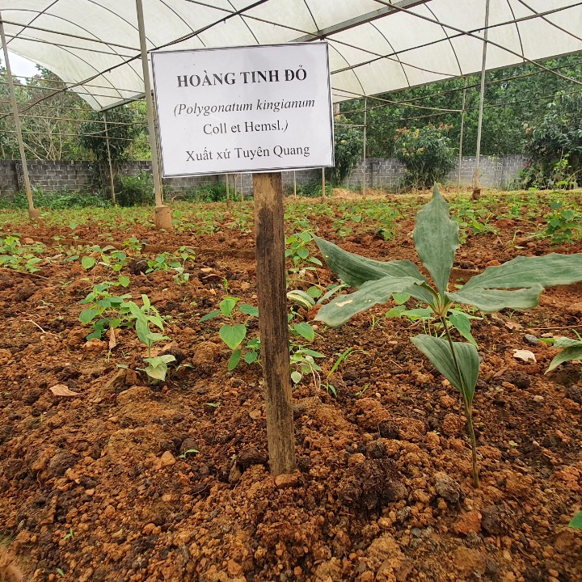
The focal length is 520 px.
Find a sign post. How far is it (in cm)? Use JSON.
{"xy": [259, 142], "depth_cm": 88.4}
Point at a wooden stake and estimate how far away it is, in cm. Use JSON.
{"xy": [273, 319], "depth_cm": 94.6}
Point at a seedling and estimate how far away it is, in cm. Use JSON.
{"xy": [443, 301], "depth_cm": 84.4}
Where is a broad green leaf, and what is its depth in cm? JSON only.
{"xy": [525, 280], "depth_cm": 73.4}
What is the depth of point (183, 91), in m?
0.889
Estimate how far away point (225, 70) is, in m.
0.874
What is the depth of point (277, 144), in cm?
88.7
